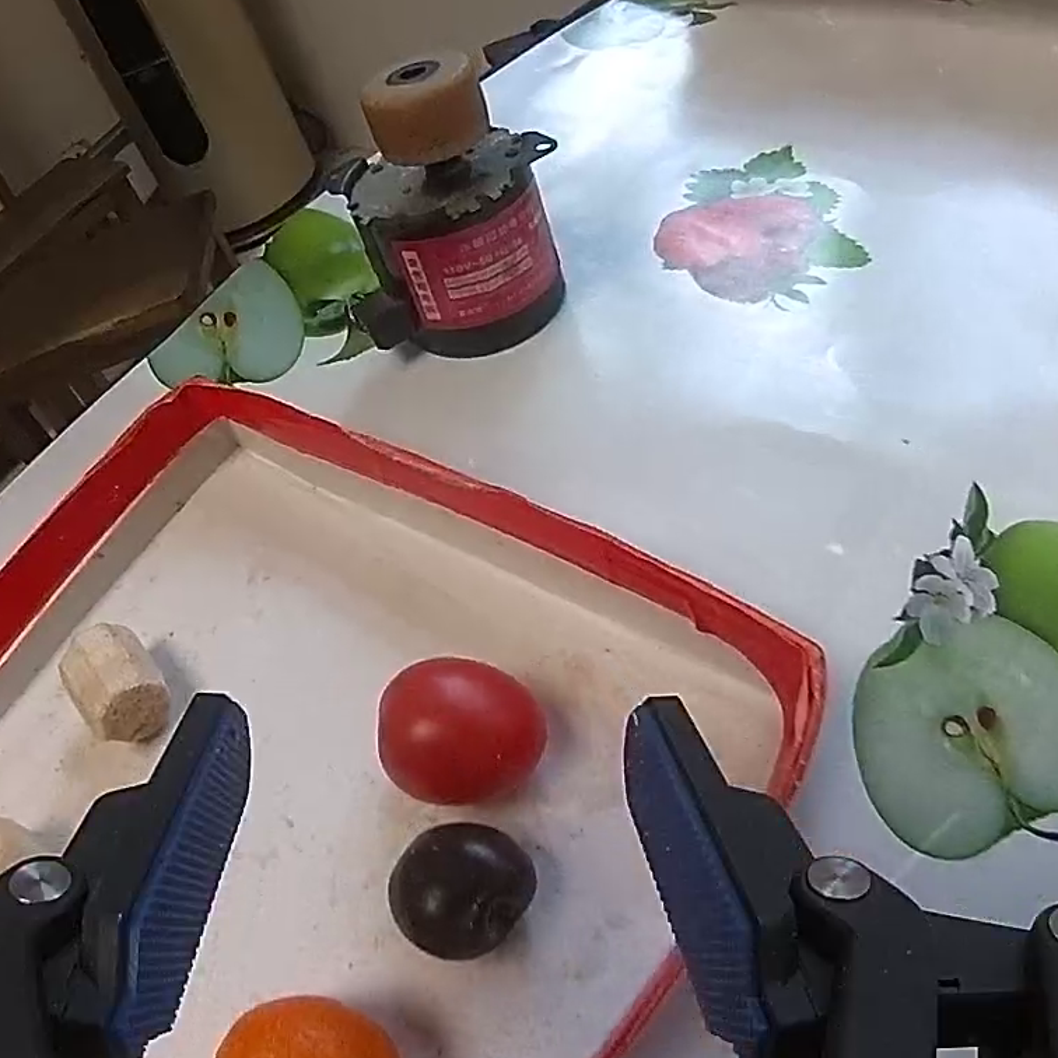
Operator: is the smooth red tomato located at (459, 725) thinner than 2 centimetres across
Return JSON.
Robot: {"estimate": false}
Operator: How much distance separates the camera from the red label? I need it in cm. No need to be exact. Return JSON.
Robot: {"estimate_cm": 25}
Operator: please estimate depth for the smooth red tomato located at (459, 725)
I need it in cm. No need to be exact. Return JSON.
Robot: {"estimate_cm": 16}
